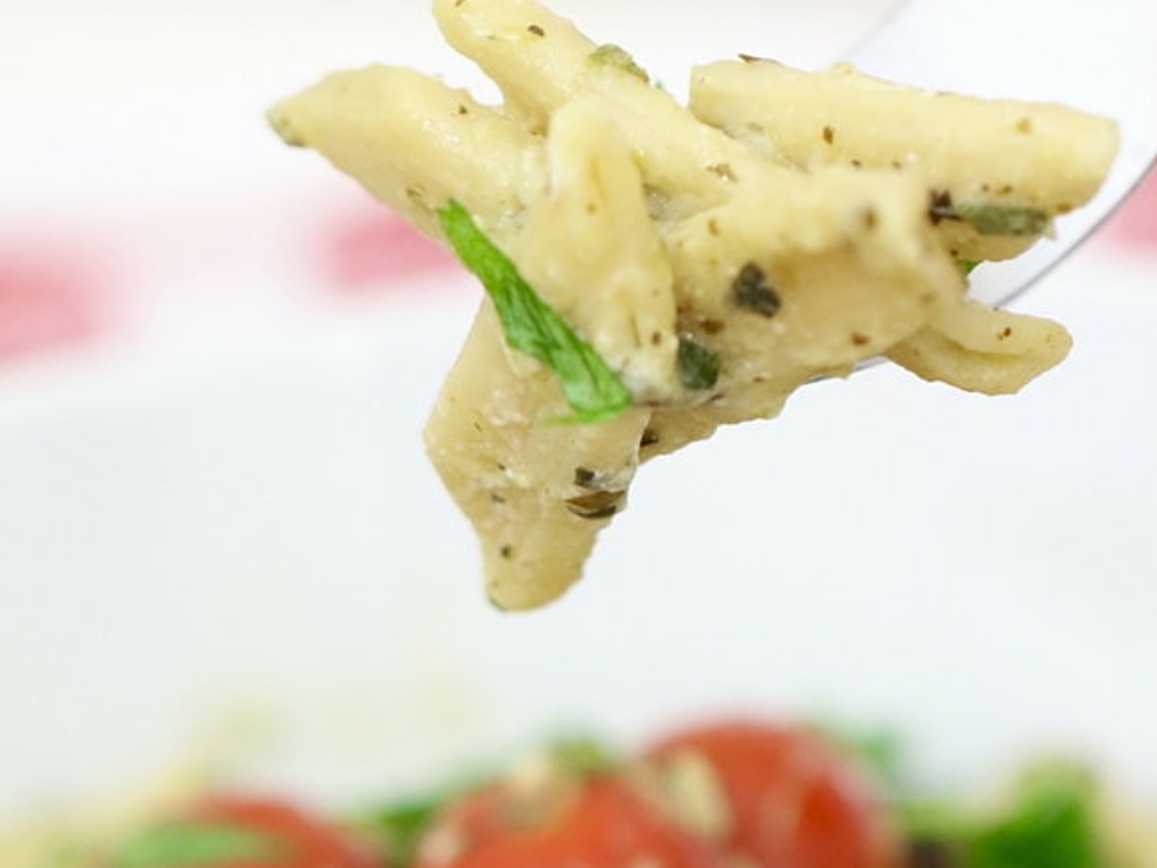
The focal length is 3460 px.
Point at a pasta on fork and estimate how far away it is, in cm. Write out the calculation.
Pixel: (686, 250)
Endpoints: (292, 145), (1098, 185)
Size in pixels = sqrt((1098 - 292)**2 + (185 - 145)**2) = 807 px
Actual size ~ 5.4 cm
Depth = focal length * actual size / size in pixels = 3460 * 5.4 / 807 = 23.2 cm
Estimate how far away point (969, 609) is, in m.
0.340
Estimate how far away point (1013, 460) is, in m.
0.336
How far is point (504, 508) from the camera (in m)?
0.248
